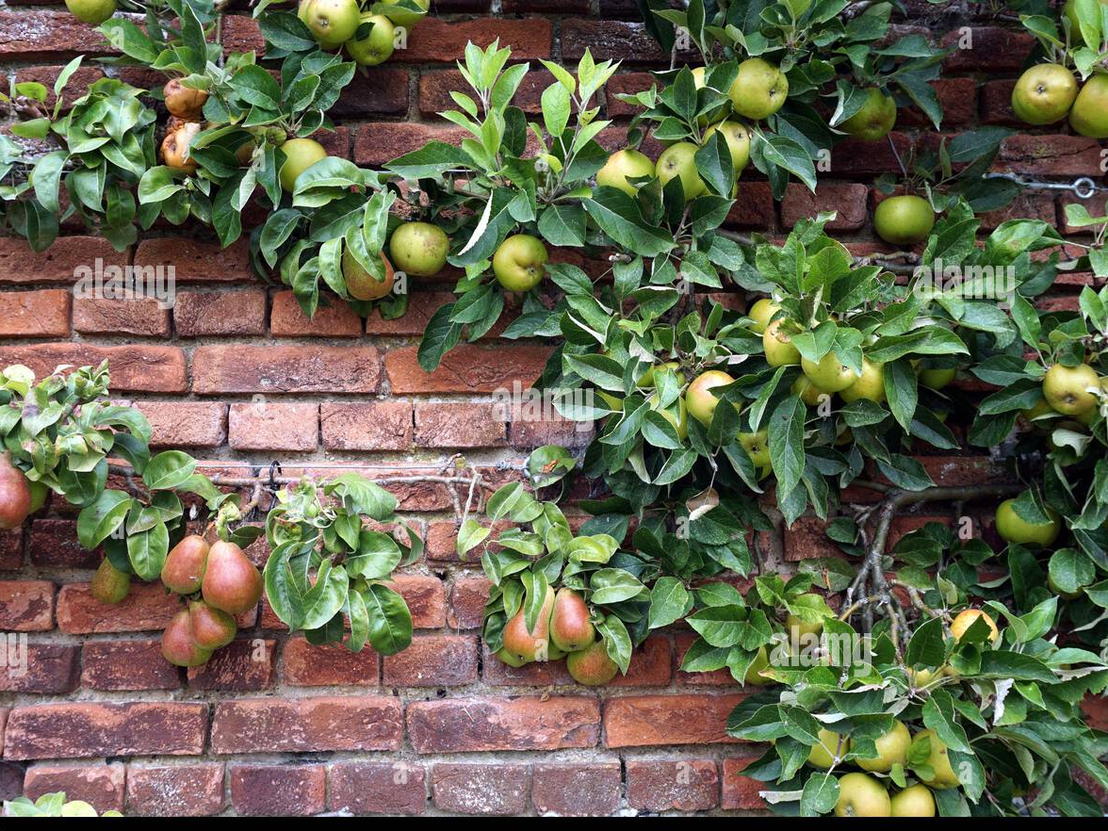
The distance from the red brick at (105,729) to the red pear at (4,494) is thirty-one centimetres.
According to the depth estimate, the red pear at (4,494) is one hundred fifty-three centimetres from the camera.
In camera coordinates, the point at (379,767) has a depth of one hundred sixty-five centimetres.
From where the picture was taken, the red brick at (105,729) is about one hundred sixty-five centimetres away.
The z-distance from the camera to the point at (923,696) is one hundred fifty-two centimetres.
